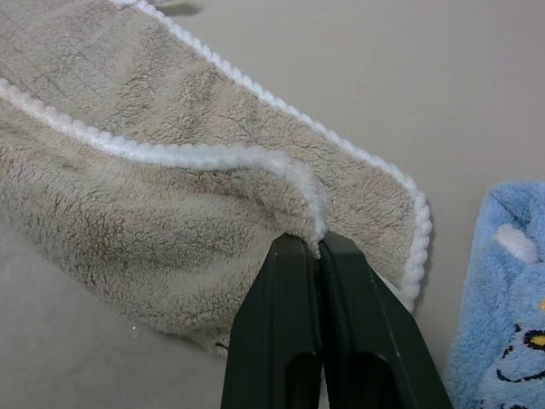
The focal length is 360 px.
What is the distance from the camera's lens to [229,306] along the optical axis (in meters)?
0.100

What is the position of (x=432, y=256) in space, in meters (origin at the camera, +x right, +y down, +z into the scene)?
(0.061, 0.020, 0.135)

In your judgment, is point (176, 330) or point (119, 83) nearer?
point (176, 330)

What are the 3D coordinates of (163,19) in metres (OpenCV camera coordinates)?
(-0.055, -0.094, 0.178)

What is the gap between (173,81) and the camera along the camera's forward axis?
15.6 cm

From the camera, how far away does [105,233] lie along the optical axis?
0.340 feet

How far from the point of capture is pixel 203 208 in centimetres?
11.0

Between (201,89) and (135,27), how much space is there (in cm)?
5.4

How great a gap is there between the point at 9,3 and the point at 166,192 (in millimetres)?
152

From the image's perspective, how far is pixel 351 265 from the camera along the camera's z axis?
74 millimetres

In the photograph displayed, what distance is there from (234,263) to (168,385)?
1.87 inches

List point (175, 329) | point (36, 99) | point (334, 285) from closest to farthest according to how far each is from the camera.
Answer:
1. point (334, 285)
2. point (175, 329)
3. point (36, 99)

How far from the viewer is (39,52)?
0.517 ft

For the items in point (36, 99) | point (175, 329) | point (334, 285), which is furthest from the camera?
point (36, 99)

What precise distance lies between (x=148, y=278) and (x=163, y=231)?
0.048ft

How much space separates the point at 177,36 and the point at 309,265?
0.148 m

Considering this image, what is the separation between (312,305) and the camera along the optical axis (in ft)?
0.213

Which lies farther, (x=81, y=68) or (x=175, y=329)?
(x=81, y=68)

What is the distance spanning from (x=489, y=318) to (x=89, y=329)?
132mm

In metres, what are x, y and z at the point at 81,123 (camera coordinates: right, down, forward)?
(-0.075, -0.032, 0.138)

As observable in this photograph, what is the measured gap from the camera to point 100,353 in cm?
11.5

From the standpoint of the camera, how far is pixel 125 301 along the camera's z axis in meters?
0.105
